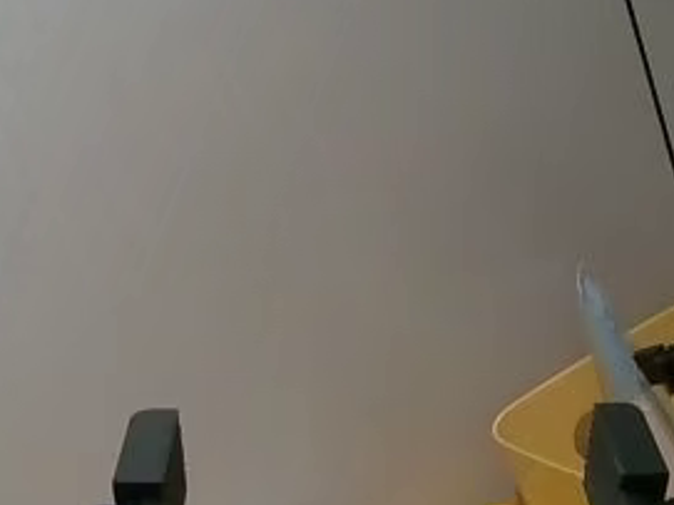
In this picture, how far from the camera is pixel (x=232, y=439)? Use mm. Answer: 488mm.
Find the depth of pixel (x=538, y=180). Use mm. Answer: 558mm.
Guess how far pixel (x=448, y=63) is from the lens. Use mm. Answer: 527mm.
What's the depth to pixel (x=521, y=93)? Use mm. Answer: 548mm.
